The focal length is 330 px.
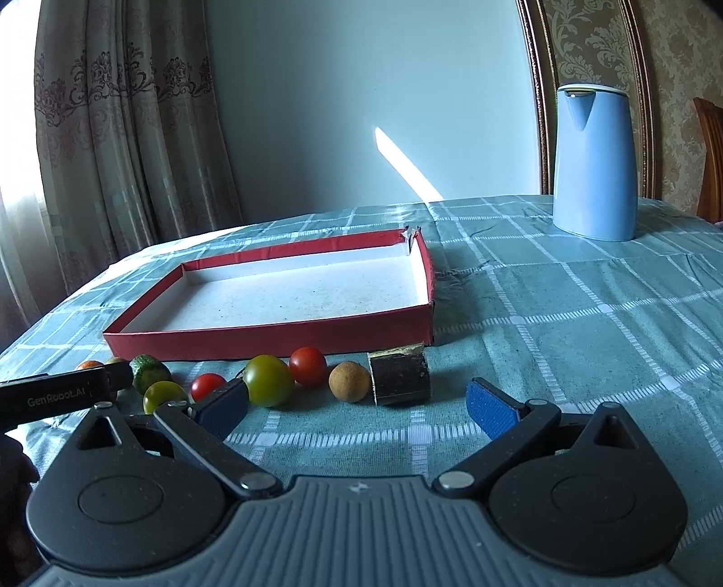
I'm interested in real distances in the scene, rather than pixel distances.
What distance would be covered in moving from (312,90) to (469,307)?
114.1 centimetres

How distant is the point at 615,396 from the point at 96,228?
1.22 meters

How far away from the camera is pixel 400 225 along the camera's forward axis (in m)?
0.53

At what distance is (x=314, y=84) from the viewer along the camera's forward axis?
1059 millimetres

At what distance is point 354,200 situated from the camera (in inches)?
48.41

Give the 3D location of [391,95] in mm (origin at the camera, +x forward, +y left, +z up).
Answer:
(996, -113, 698)

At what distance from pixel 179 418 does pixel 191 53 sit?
156.9 centimetres

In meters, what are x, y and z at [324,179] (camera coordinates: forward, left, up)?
(1.229, 0.126, 0.458)

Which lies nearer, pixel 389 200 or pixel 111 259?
pixel 111 259

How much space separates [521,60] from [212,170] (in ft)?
4.12

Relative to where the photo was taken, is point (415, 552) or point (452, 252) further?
point (452, 252)

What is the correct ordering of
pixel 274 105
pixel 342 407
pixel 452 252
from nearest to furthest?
pixel 342 407 < pixel 452 252 < pixel 274 105

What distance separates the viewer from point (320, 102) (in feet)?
3.56

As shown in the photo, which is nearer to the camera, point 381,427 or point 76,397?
point 76,397

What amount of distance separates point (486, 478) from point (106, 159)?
3.808ft

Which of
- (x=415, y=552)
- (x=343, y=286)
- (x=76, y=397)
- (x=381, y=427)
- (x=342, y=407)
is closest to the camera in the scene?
(x=415, y=552)

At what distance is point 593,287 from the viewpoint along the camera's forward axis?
0.28 m

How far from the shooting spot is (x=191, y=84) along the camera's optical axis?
107.4cm

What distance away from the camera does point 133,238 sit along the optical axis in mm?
890

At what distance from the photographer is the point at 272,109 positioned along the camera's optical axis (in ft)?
3.78

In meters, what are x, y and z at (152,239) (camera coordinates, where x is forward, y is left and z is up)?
(1.005, 0.708, 0.209)

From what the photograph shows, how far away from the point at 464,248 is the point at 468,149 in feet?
2.49

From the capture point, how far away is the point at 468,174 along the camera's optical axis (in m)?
1.03
